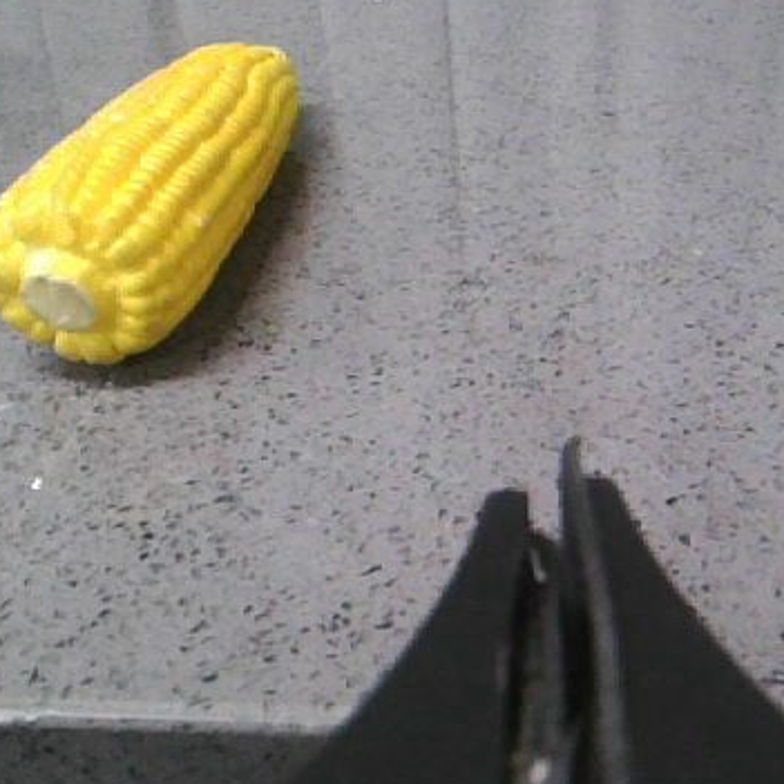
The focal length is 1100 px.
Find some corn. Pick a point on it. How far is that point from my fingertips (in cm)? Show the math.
Where the fingertips would meet: at (562, 571), depth: about 11.7 cm
Corn: at (139, 199), depth: about 26.3 cm
Forward = object depth - fingertip depth = 26.3 - 11.7 = 14.6 cm
Right of the fingertips: about -9.7 cm
Down from the fingertips: about -4.8 cm
Straight-line distance = sqrt(forward^2 + right^2 + down^2) = sqrt(14.6^2 + (-9.7)^2 + (-4.8)^2) = 18.2 cm
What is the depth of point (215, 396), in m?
0.267
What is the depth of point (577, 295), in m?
0.307
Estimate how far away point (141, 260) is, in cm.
25.7
